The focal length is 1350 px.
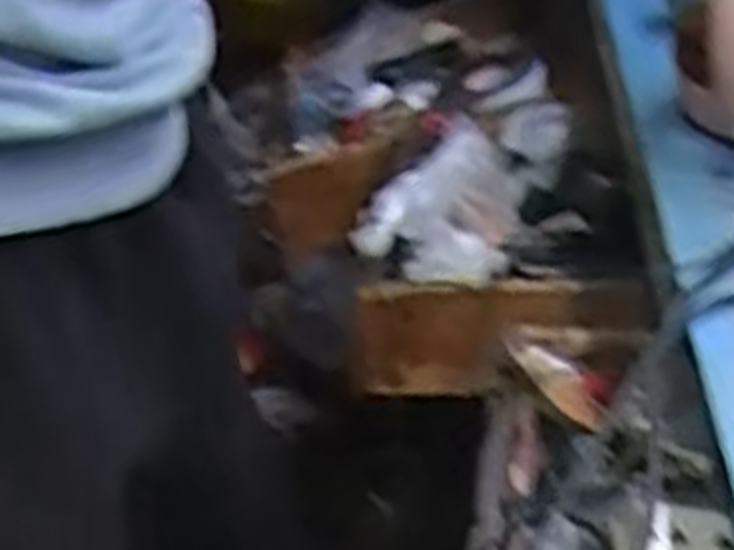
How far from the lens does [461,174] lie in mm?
1015

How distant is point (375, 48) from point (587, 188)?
0.462m

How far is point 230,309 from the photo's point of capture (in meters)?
0.667

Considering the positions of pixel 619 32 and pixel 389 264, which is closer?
pixel 389 264

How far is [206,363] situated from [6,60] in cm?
23.9

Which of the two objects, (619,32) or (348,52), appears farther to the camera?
(348,52)

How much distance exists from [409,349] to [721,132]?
0.263 meters

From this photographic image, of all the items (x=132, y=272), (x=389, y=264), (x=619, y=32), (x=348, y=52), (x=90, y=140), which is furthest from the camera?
(x=348, y=52)

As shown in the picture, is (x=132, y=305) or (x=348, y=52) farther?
(x=348, y=52)

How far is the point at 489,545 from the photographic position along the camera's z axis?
636 mm

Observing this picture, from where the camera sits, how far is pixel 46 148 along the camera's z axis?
0.494 m

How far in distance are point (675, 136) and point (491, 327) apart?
187mm

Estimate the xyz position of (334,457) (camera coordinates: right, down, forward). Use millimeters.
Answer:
(-42, 231, 1719)

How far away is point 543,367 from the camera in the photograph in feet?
2.472

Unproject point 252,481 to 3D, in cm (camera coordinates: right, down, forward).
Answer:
(-9.1, 16.3, 107.3)

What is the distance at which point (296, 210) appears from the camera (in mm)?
1337

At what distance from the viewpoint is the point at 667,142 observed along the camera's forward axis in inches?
32.97

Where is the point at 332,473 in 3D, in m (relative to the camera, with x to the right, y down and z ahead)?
(-0.044, 0.251, 1.717)

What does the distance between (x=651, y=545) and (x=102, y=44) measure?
31.3 cm

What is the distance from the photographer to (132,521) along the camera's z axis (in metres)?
1.050

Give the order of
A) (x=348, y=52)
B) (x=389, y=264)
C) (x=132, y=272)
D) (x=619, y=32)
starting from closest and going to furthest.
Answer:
(x=132, y=272) < (x=389, y=264) < (x=619, y=32) < (x=348, y=52)

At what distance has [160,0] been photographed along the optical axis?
1.890ft

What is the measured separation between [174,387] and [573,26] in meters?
0.960
